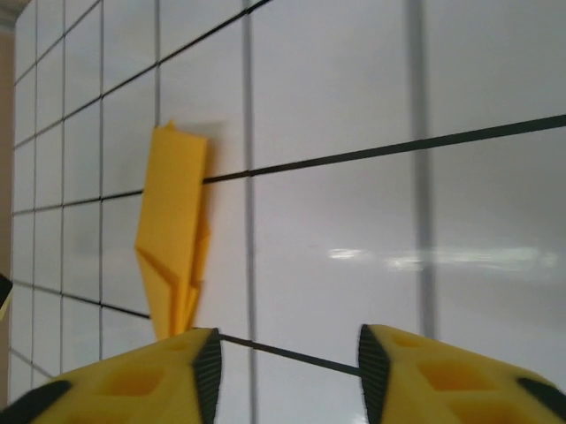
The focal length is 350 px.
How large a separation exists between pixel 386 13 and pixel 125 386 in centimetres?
16.9

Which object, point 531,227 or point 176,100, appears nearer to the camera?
point 531,227

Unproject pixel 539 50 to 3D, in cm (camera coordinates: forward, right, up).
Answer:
(11.8, 8.8, 5.7)

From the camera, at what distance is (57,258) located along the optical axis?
40.4 centimetres

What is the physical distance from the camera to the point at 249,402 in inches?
7.97

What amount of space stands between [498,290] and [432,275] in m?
0.023

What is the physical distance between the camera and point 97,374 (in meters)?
0.067

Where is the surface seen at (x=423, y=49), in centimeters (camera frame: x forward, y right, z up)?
(14.3, 5.8, 6.9)

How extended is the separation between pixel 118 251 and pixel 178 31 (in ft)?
0.619

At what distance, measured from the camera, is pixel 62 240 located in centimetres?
39.5

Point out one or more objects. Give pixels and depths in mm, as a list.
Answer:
- paper (172, 230): 242 mm

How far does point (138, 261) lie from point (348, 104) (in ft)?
0.672

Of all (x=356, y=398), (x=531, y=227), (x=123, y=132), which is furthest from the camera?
(x=123, y=132)

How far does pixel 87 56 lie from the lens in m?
0.360

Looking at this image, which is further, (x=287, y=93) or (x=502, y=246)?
(x=287, y=93)

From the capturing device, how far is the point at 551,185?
116 mm

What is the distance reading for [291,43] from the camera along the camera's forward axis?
7.39 inches

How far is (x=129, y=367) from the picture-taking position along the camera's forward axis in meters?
0.070
